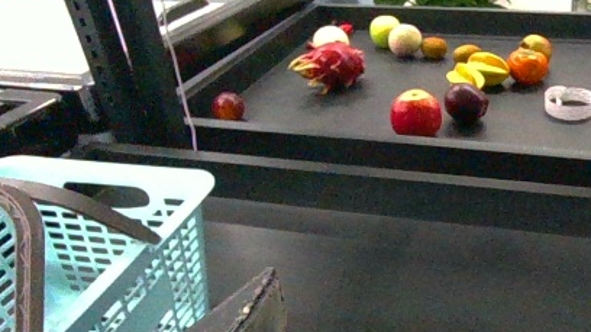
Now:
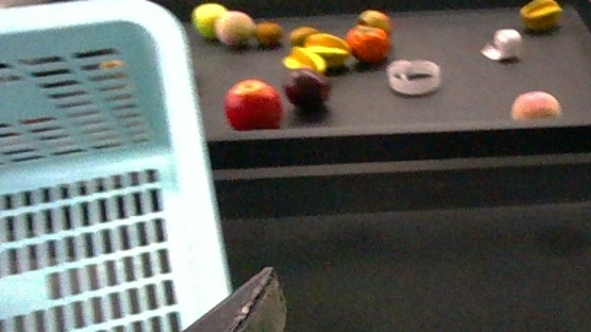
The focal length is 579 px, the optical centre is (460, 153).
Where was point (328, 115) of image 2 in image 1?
[482, 130]
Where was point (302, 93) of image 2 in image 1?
[460, 106]
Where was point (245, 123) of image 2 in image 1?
[406, 128]
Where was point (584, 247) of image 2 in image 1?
out of view
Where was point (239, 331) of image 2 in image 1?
on the gripper
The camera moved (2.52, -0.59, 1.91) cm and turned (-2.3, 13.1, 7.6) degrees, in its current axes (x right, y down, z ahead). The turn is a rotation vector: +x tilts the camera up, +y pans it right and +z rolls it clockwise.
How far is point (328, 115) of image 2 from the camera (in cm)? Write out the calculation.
Same point in image 1: (482, 130)
Lens distortion: small
Without the rotation = (482, 130) rotated by (2.3, -13.1, -7.6) degrees = (344, 112)
Disparity in x = 344 − 328 = 16 px
Pixels from centre = 344 − 460 = -116 px
Depth = (focal length × move right − pixels from centre × move ahead) / disparity = (579 × 2.52 − (-116) × 1.91) / 16 = (1459.08 − (-221.56)) / 16 = 1680.64 / 16 = 105.0 cm
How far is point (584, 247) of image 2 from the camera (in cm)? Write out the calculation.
Same point in image 1: out of view, so can't triangulate
Estimated depth ≈ 73.6 cm
